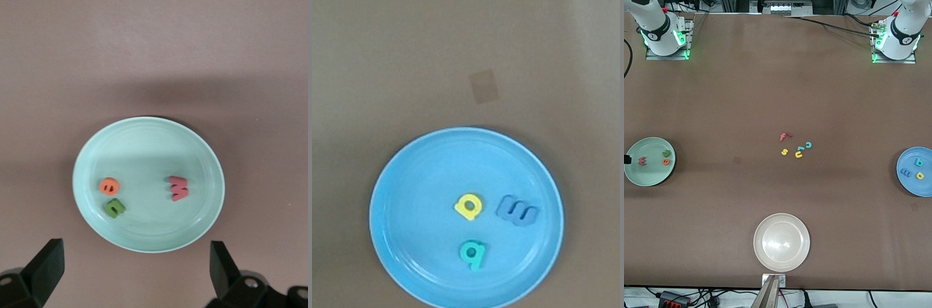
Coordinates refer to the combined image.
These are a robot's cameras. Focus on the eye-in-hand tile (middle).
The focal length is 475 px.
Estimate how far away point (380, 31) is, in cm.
45.4
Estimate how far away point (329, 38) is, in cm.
45.6
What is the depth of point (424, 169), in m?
0.48
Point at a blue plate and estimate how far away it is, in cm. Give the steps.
Location: (427, 259)
Edge pixels: (368, 220), (564, 220)
Size in the image = 564 − 368 = 196 px
Physical size ≈ 19.9 cm
Distance = focal length × physical size ÷ size in the image = 475 × 19.9 ÷ 196 = 48.2 cm
